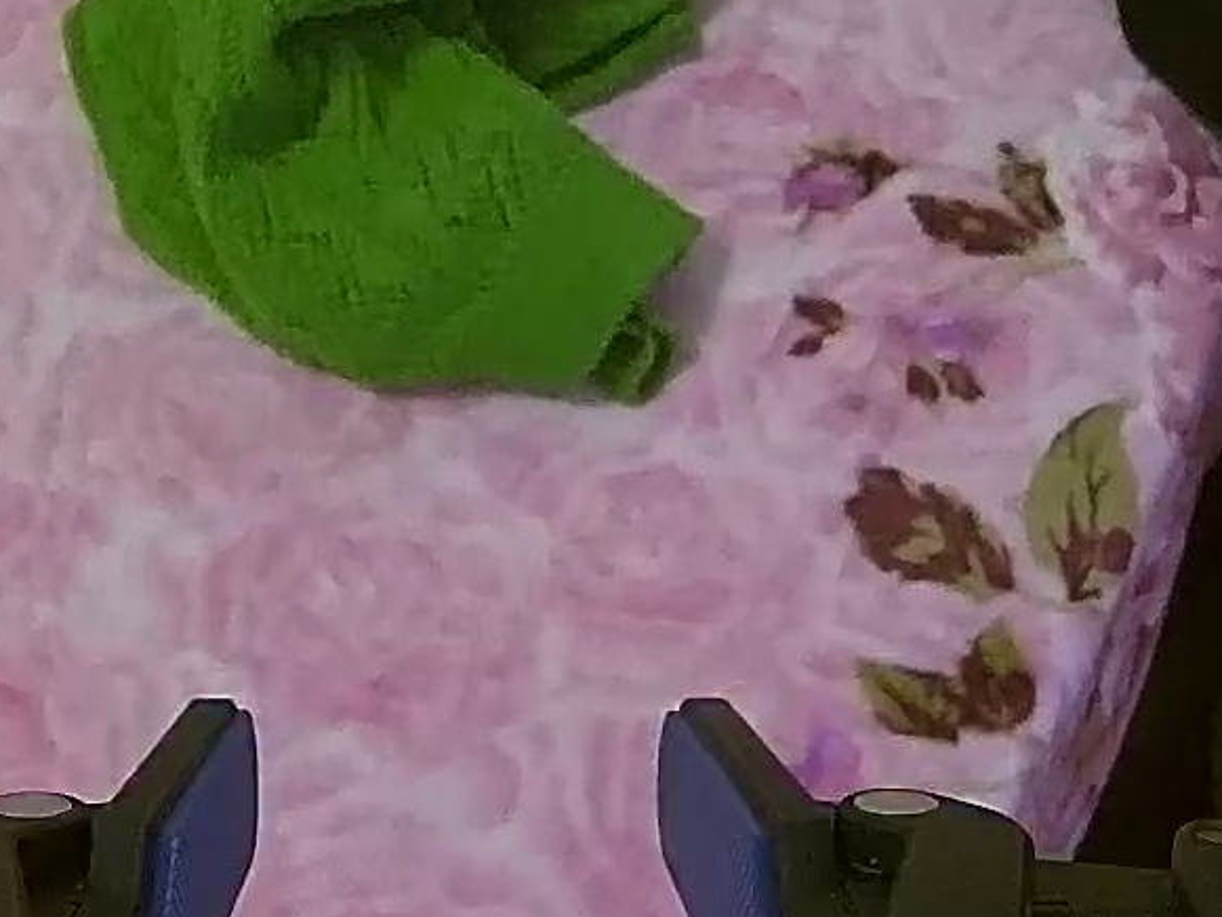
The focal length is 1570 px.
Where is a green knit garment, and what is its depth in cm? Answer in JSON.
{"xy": [333, 72], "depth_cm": 60.1}
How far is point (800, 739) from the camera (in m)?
0.52
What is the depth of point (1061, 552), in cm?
54.2
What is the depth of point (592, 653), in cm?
54.3
